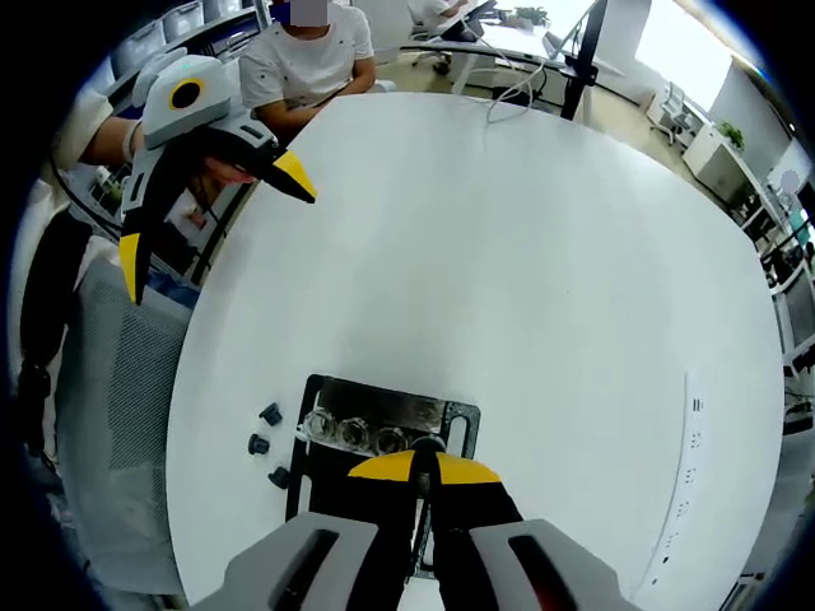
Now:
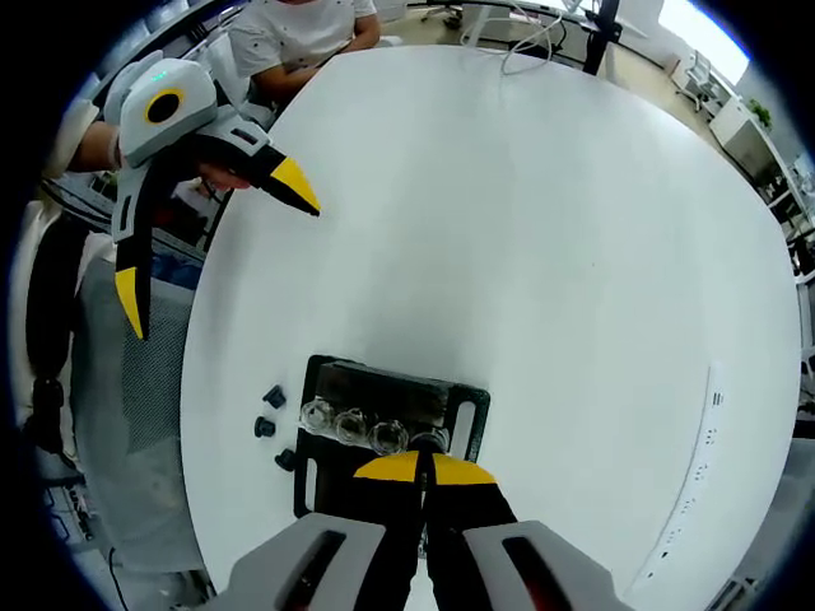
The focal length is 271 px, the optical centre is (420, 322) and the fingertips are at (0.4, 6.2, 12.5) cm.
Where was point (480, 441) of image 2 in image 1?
[473, 452]
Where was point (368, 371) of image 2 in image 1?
[366, 385]
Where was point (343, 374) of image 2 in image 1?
[344, 386]
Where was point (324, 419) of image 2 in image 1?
[325, 427]
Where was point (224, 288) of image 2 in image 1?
[221, 305]
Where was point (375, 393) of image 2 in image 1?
[375, 403]
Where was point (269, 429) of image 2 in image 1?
[263, 446]
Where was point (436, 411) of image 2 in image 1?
[433, 419]
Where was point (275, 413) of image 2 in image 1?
[270, 430]
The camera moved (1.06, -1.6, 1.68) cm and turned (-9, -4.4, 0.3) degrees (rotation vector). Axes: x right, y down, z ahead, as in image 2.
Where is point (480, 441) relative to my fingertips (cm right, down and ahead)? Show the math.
Match in image 1: (473, 452)
Lens distortion: too large to triangulate
Depth: about 16.5 cm
Right of the camera: about 4.0 cm
Down from the camera: about 7.9 cm
Offset = (right, down, depth) - fingertips = (4.0, 7.9, 16.5) - (0.4, 6.2, 12.5) = (3.6, 1.7, 4.0) cm
Is that point where the fingertips would close? no
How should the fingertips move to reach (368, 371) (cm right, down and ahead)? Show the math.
Match in image 1: (366, 385)
Lens distortion: small
Without the rotation = (366, 385) rotated by (9, 4.4, -0.3) degrees = (389, 341)
Parallax in y = 341 - 371 = -30 px
Pixels from centre = 341 - 322 = 19 px
Depth = (focal length * move down - pixels from centre * move ahead) / parallax = (271 * (-1.6) - 19 * 1.68) / (-30) = (-433.6 - 31.92) / (-30) = -465.52 / (-30) = 15.5 cm
Right of the camera = (x - centre x) * depth / focal length = (368 - 420) * 15.5 / 271 = -3.0 cm
Down from the camera = (y - centre y) * depth / focal length = (371 - 322) * 15.5 / 271 = 2.8 cm
Offset = (right, down, depth) - fingertips = (-3.0, 2.8, 15.5) - (0.4, 6.2, 12.5) = (-3.4, -3.4, 3.0) cm
Is that point where the fingertips would close? no
